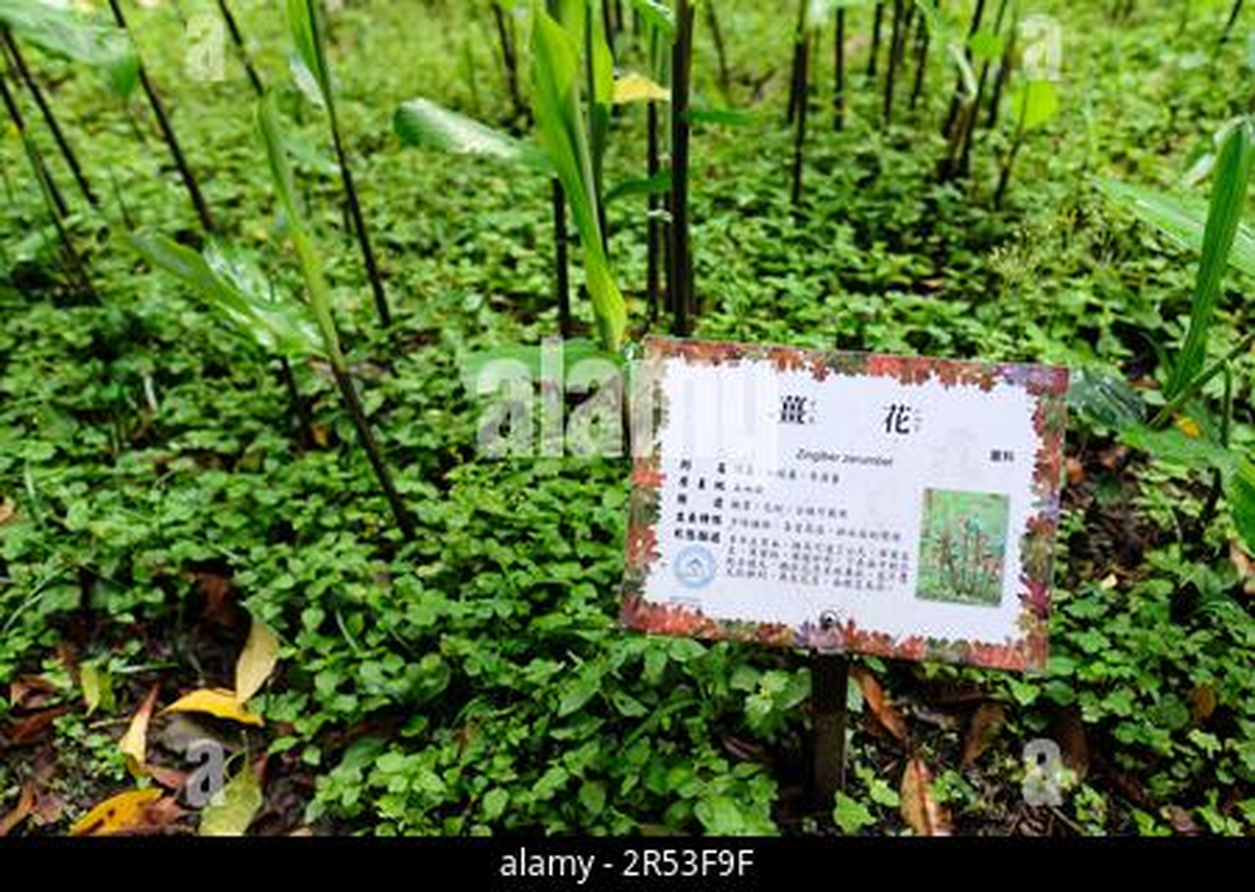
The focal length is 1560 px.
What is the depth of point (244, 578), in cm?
139.3
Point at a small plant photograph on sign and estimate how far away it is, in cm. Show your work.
Position in the image: (963, 547)
Edge pixels: (960, 603), (966, 494)
Size in pixels = √((966 - 960)² + (603 - 494)²) = 109 px
Actual size ≈ 7.6 cm
Distance = focal length × actual size / size in pixels = 1560 × 7.6 / 109 = 108.8 cm
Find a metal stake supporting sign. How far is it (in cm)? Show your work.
Position in the image: (829, 723)
Edge pixels: (826, 809), (832, 653)
Size in pixels = √((832 - 826)² + (809 - 653)²) = 156 px
Actual size ≈ 11.8 cm
Distance = focal length × actual size / size in pixels = 1560 × 11.8 / 156 = 118.0 cm
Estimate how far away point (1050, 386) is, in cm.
107.2
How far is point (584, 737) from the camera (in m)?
1.257
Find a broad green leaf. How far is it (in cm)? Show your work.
Position in the image: (575, 165)
Edge pixels: (539, 12), (614, 349)
Size in pixels = √((614 - 539)² + (349 - 12)²) = 345 px
Actual size ≈ 26.4 cm
Distance = focal length × actual size / size in pixels = 1560 × 26.4 / 345 = 119.4 cm
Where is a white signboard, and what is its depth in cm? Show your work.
Position in the image: (846, 500)
Edge pixels: (634, 483), (1052, 522)
Size in pixels = √((1052 - 634)² + (522 - 483)²) = 420 px
Actual size ≈ 29.7 cm
Distance = focal length × actual size / size in pixels = 1560 × 29.7 / 420 = 110.3 cm
